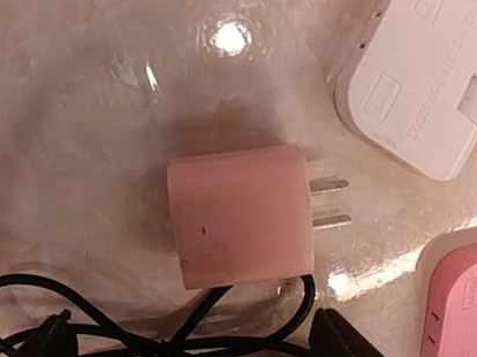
### left or right of the gripper, the small white plug seen at (424, 73)?
A) left
B) right
B

### gripper pushed 0.97 inches where it points... still short of the small white plug seen at (424, 73)?
A) Yes
B) No
A

